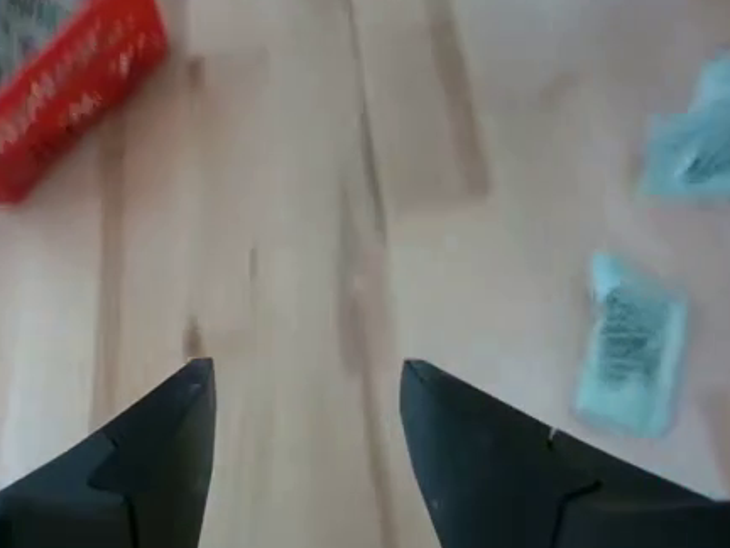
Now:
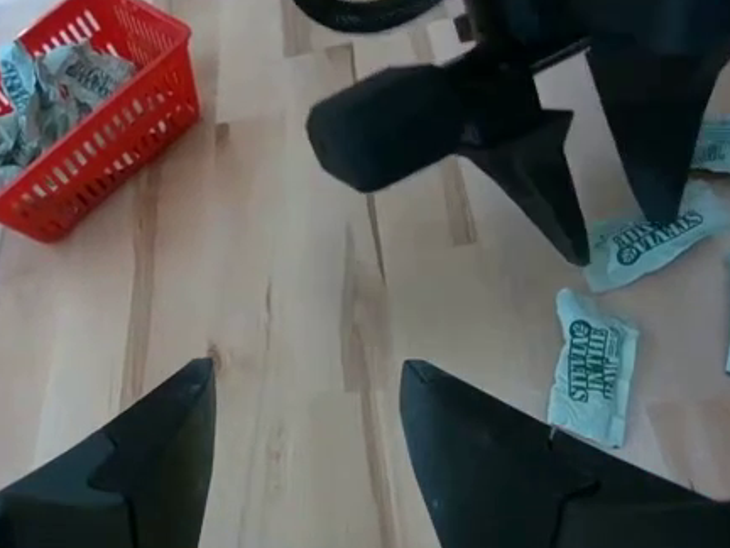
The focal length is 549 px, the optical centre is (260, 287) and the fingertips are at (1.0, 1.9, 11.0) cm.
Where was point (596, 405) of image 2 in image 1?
[635, 388]
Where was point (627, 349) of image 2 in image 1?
[674, 323]
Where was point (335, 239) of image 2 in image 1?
[328, 195]
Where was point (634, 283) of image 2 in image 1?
[683, 240]
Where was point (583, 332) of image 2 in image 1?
[621, 304]
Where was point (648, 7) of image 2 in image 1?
out of view
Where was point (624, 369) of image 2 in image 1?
[669, 347]
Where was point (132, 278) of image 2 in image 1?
[99, 244]
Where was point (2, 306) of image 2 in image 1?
out of view
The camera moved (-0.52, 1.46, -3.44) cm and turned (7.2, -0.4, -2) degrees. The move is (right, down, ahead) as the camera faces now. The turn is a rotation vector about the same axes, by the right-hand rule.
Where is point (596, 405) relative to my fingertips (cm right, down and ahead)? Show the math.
Same point in image 1: (635, 388)
Lens distortion: small
With the camera's turn undone = (635, 388) rotated by (-7.2, 0.4, 2) degrees = (648, 476)
Shift in y = 476 - 405 = 71 px
Pixels from centre = 476 - 287 = 189 px
Depth = (focal length * move down - pixels from centre * move ahead) / shift = (549 * 1.46 - 189 * (-3.44)) / 71 = (801.54 - (-650.16)) / 71 = 1451.7 / 71 = 20.4 cm
Right of the camera = (x - centre x) * depth / focal length = (596 - 260) * 20.4 / 549 = 12.5 cm
Down from the camera = (y - centre y) * depth / focal length = (405 - 287) * 20.4 / 549 = 4.4 cm
From the fingertips = (right, down, depth) - fingertips = (12.5, 4.4, 20.4) - (1.0, 1.9, 11.0) = (11.5, 2.5, 9.4) cm
Between the fingers? no
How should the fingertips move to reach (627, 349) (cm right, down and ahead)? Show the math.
Same point in image 1: (674, 323)
Lens distortion: small
With the camera's turn undone = (674, 323) rotated by (-7.2, 0.4, 2) degrees = (685, 409)
Shift in y = 409 - 349 = 60 px
Pixels from centre = 409 - 287 = 122 px
Depth = (focal length * move down - pixels from centre * move ahead) / shift = (549 * 1.46 - 122 * (-3.44)) / 60 = (801.54 - (-419.68)) / 60 = 1221.22 / 60 = 20.4 cm
Right of the camera: about 13.9 cm
Down from the camera: about 2.3 cm
From the fingertips = (right, down, depth) - fingertips = (13.9, 2.3, 20.4) - (1.0, 1.9, 11.0) = (12.9, 0.4, 9.4) cm
Between the fingers? no
